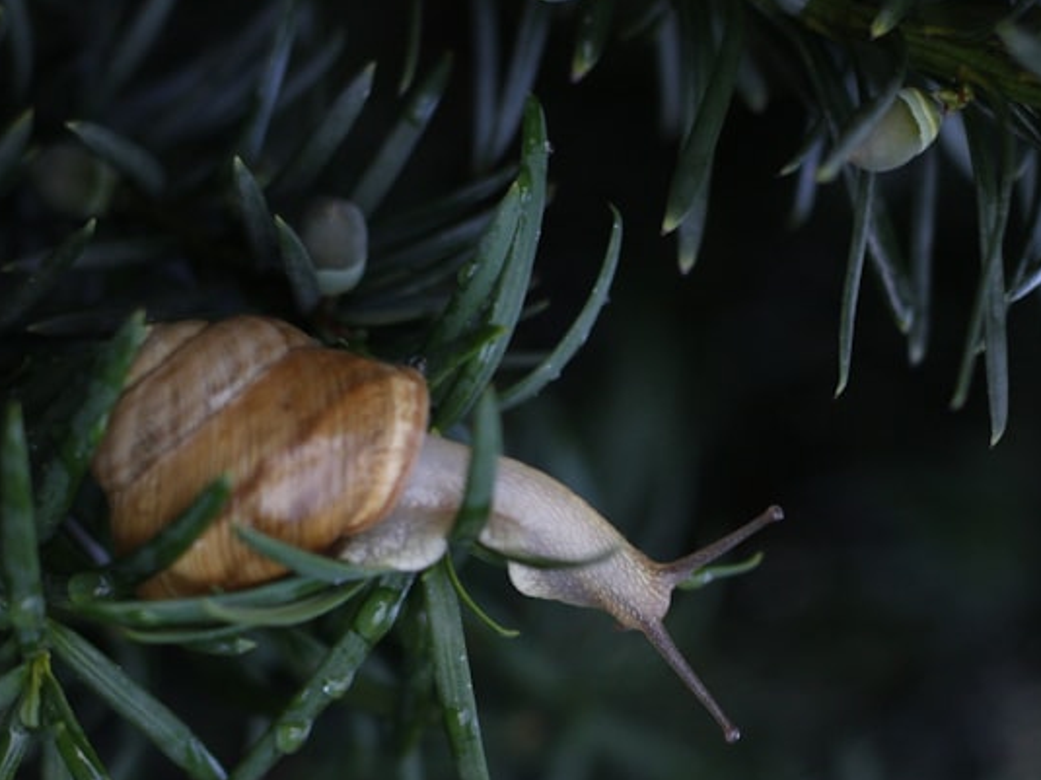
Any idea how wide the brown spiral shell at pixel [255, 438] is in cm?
2.0 cm
